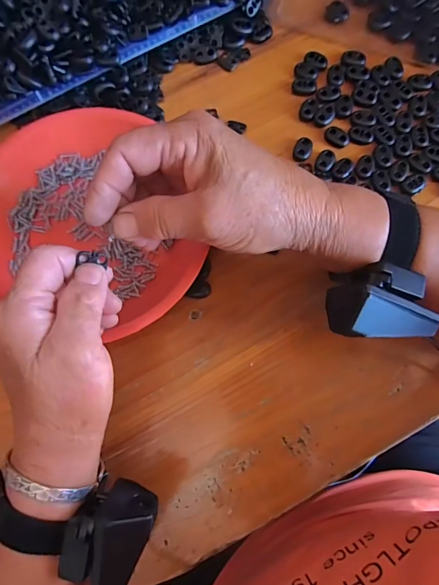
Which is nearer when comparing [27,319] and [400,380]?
[27,319]

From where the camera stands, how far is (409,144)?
0.343 m

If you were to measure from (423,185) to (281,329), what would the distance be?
17.1 centimetres

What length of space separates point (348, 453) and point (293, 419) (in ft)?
0.157

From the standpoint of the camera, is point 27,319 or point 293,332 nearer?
point 27,319

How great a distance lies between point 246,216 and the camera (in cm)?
20.9

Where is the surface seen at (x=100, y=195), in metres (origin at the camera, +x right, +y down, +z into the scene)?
(-0.062, -0.050, 0.216)

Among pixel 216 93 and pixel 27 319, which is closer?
pixel 27 319

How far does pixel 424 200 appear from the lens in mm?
333

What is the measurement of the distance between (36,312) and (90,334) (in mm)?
29

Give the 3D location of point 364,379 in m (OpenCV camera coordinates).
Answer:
(0.112, 0.068, 0.296)

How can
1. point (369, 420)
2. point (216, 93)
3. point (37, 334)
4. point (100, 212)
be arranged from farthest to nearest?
1. point (216, 93)
2. point (369, 420)
3. point (100, 212)
4. point (37, 334)

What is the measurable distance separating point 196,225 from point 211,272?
117 mm

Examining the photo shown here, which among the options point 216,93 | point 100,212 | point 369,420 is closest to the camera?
point 100,212

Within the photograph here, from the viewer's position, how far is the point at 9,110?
36.2cm

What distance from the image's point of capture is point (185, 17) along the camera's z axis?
37.0 centimetres

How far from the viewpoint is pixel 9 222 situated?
1.117ft

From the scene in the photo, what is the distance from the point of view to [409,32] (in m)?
0.373

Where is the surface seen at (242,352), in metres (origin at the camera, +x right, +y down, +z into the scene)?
(0.018, 0.048, 0.309)

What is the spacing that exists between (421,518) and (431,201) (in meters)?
0.247

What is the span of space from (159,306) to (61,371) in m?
0.109

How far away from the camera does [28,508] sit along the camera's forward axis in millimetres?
205

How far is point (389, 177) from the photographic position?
33.5 centimetres
